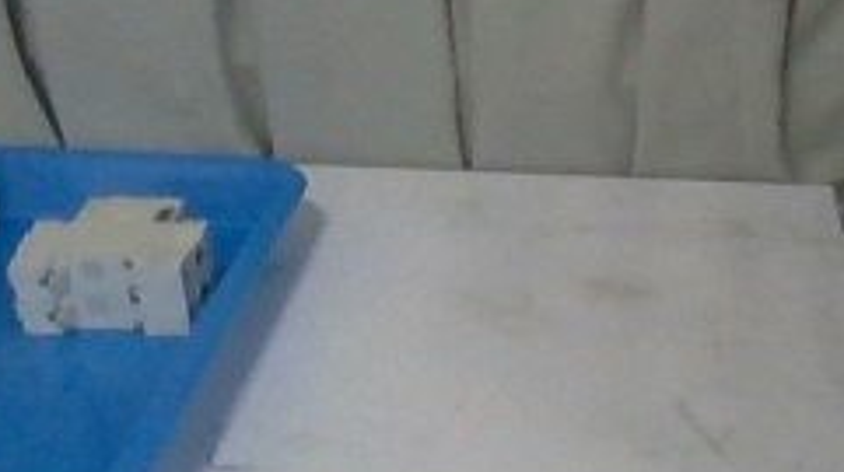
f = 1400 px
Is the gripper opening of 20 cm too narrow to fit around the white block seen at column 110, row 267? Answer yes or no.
No

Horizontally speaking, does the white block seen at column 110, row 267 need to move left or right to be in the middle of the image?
right

